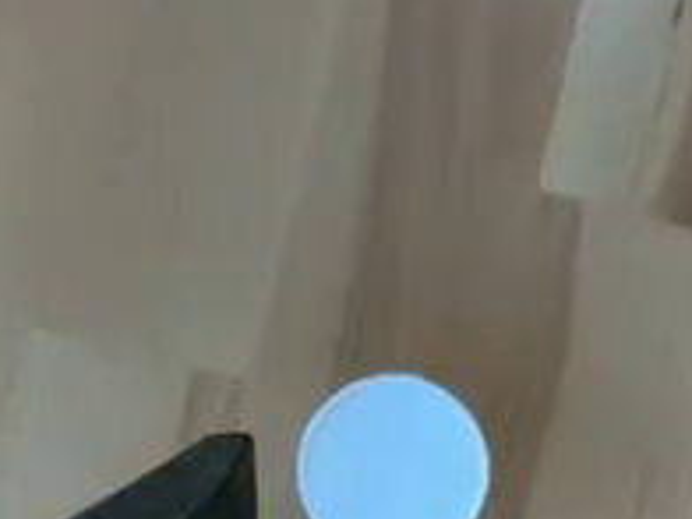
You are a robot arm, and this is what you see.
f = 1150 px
- is the point at (665, 255) closer than 9cm to the camera
True or false?
- False
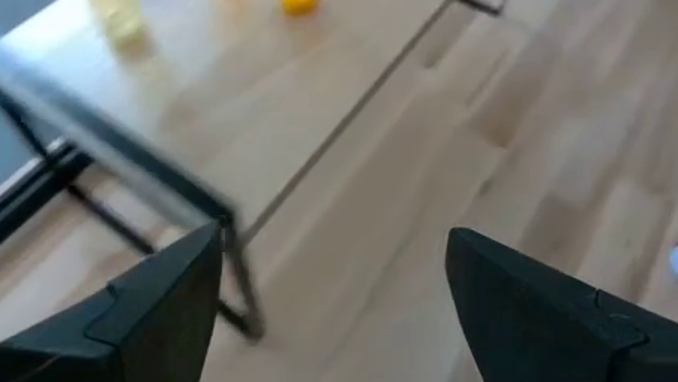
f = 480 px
- is the point at (674, 191) closer than 60cm to the camera
True or false?
- True
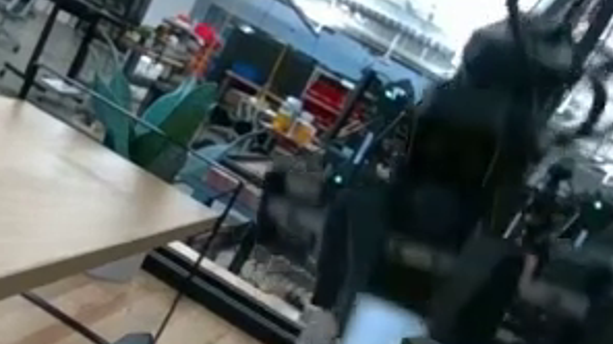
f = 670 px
- is the point at (183, 260) closer than 40cm to the camera
True or false?
- False
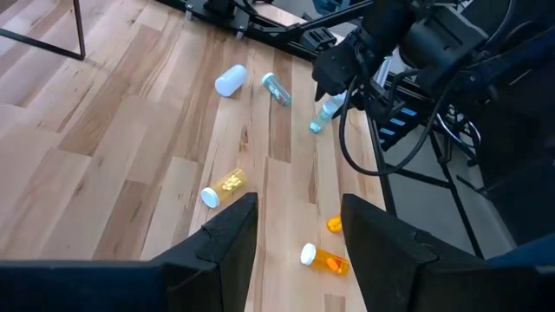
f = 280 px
- is the point at (13, 204) closer than 70cm to the camera
True or false?
- True
